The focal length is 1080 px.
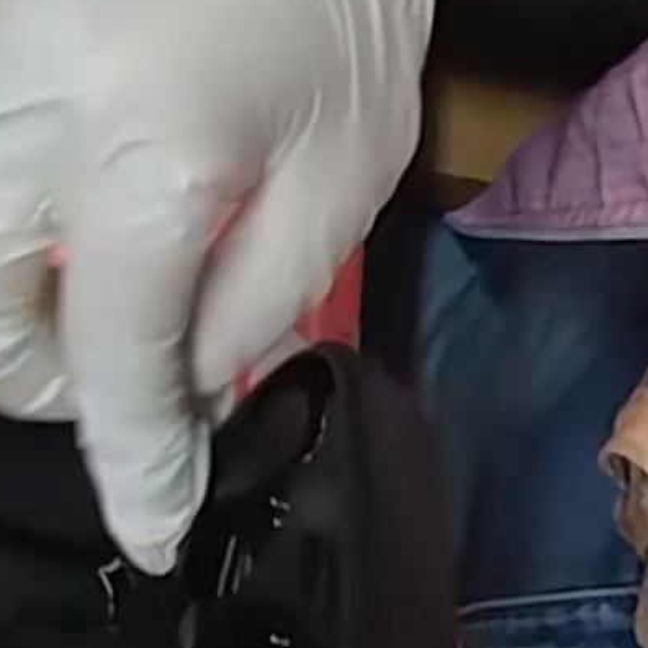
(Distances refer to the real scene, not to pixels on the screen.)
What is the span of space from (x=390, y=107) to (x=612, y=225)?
15.8cm

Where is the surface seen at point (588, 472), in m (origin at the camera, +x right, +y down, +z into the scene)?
(0.087, 0.048, 0.365)

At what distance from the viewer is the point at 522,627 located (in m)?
0.339

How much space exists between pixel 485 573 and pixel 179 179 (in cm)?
23.7

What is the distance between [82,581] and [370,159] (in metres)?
0.093

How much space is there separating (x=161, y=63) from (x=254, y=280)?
43mm

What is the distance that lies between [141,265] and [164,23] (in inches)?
1.47

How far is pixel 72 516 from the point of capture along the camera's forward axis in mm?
203

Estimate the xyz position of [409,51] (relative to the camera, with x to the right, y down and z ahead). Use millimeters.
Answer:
(15, -48, 188)

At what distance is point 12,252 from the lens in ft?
0.552

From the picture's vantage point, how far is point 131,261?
0.162 m

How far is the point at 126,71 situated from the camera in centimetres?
15.8

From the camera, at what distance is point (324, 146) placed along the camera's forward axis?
7.01 inches

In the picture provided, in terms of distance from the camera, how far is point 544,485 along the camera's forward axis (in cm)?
37.1

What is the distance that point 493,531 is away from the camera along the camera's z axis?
1.214 feet

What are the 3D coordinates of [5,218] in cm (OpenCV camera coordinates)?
(-5.0, -1.7, 16.6)

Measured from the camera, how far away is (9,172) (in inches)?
6.38
